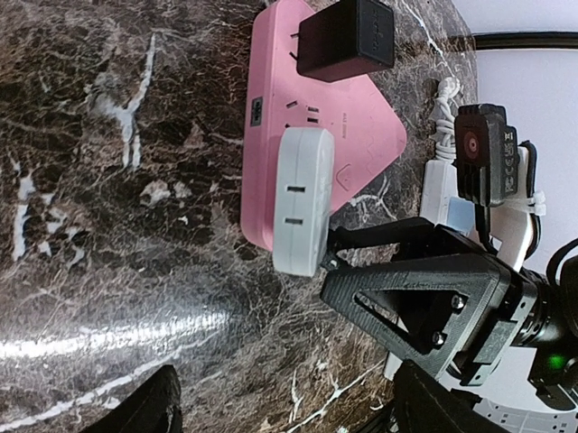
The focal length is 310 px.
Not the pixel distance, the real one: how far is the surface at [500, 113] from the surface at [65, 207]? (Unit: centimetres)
I get 21.7 centimetres.

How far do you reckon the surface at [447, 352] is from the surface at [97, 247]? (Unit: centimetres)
Roughly 17.8 centimetres.

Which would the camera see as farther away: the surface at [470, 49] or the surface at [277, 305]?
The surface at [470, 49] is further away.

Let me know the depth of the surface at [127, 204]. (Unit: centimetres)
Maybe 14.1 centimetres.

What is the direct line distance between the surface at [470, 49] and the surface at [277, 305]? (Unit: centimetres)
I get 61.1 centimetres.

